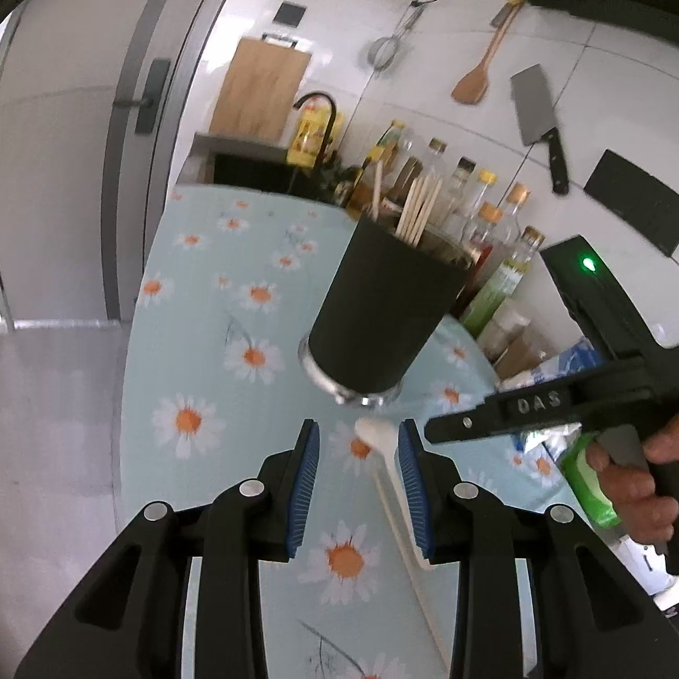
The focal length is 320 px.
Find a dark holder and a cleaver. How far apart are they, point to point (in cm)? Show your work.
Dark holder: at (389, 295), depth ≈ 24.6 cm
Cleaver: at (535, 126), depth ≈ 40.7 cm
Gap across the image ≈ 45.5 cm
Depth gap = 40.7 - 24.6 = 16.1 cm
Straight-line distance = sqrt(gap across the image^2 + depth gap^2) = sqrt(45.5^2 + 16.1^2) = 48.3 cm
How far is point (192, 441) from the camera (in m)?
0.218
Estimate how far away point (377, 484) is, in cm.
25.7
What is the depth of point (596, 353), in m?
0.358
